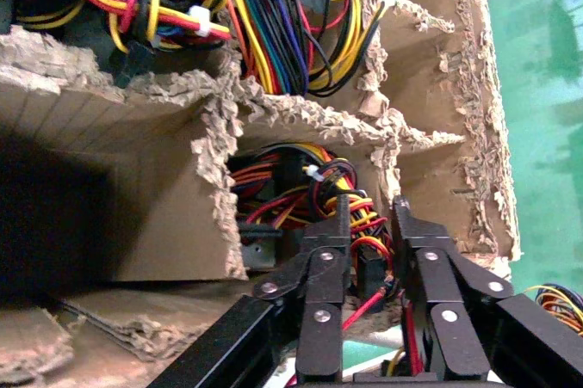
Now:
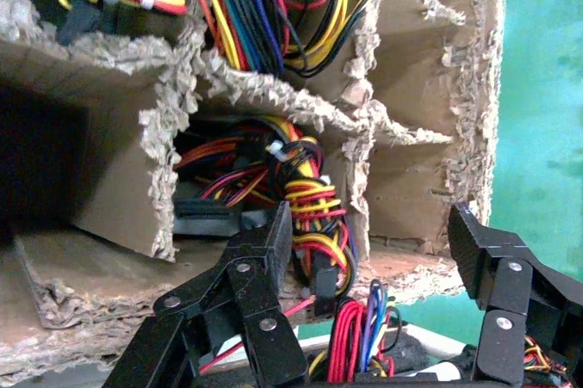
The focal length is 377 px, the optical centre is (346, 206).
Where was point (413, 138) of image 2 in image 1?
[431, 140]
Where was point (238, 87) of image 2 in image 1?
[276, 108]
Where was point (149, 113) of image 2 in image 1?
[200, 142]
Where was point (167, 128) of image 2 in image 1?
[220, 153]
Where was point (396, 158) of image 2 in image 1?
[412, 167]
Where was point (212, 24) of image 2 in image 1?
[246, 52]
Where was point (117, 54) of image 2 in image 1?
[169, 89]
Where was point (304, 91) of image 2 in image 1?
[329, 108]
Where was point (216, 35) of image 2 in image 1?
[249, 63]
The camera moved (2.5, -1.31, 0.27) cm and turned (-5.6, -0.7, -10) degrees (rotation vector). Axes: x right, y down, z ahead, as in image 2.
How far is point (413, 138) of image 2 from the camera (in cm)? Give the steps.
In image 1: (431, 140)
Lens distortion: small
With the camera's turn undone = (431, 140) rotated by (5.6, 0.7, 10) degrees = (451, 118)
Parallax in x = 451 - 413 = 38 px
Pixels from centre = 451 - 346 = 105 px
Depth = (focal length * move right - pixels from centre * move ahead) / parallax = (377 * 2.5 - 105 * 0.27) / 38 = (942.5 - 28.35) / 38 = 914.15 / 38 = 24.1 cm
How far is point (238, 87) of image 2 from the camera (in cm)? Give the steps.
In image 1: (276, 108)
Lens distortion: small
With the camera's turn undone = (276, 108) rotated by (5.6, 0.7, 10) degrees = (300, 57)
Parallax in x = 300 - 238 = 62 px
Pixels from centre = 300 - 346 = -46 px
Depth = (focal length * move right - pixels from centre * move ahead) / parallax = (377 * 2.5 - (-46) * 0.27) / 62 = (942.5 - (-12.42)) / 62 = 954.92 / 62 = 15.4 cm
